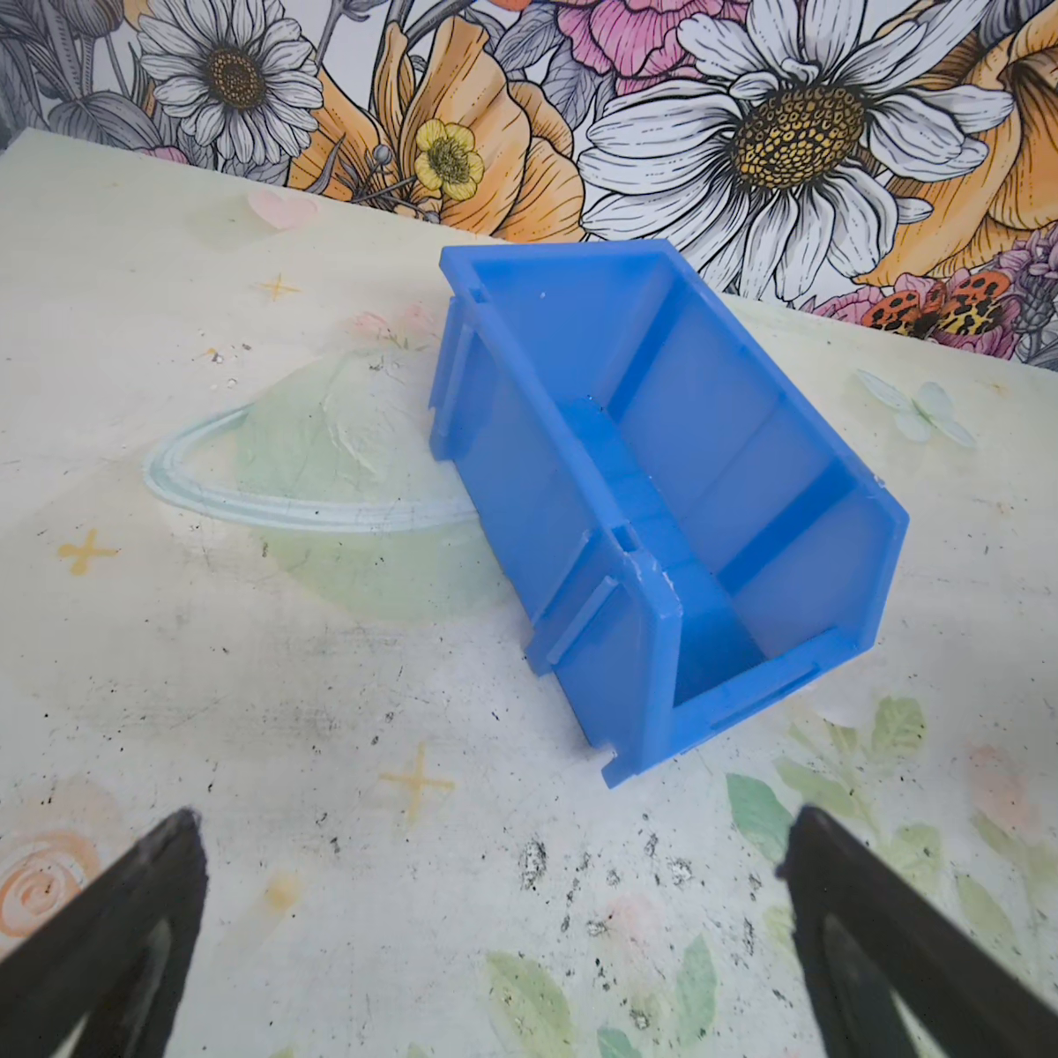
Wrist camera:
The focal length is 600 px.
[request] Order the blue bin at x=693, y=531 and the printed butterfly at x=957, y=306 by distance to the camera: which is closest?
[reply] The blue bin is in front.
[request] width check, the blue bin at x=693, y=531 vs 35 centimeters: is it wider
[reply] No.
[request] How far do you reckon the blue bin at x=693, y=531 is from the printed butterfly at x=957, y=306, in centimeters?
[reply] That's roughly 47.1 centimeters.
